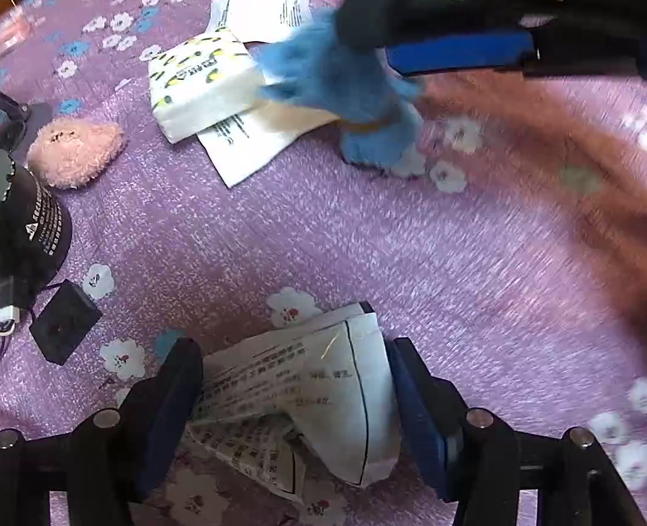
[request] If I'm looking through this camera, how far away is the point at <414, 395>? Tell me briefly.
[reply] The distance between the lens and the point at <414, 395> is 9.2 centimeters.
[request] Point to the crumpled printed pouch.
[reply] <305, 414>
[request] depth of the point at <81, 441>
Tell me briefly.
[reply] Looking through the camera, the point at <81, 441> is about 6.3 centimeters away.
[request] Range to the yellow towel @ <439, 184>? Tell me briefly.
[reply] No yellow towel in view, so I can't say.
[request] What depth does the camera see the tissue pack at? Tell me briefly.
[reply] From where the picture was taken, the tissue pack is about 14.8 centimeters away.
